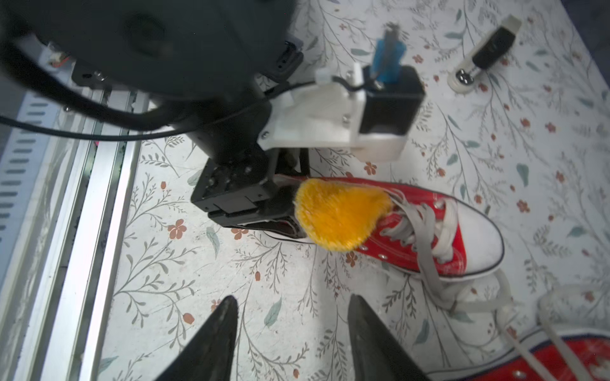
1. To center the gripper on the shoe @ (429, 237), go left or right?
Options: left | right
right
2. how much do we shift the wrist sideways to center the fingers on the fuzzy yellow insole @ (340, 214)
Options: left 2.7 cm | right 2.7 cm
right 2.7 cm
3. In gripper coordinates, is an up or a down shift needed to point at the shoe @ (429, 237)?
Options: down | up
down
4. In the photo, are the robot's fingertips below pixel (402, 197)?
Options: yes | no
yes
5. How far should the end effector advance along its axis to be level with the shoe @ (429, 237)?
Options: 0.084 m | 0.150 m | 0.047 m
0.084 m
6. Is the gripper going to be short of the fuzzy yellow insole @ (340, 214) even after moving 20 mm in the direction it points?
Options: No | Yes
Yes
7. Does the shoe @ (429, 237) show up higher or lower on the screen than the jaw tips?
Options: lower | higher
higher
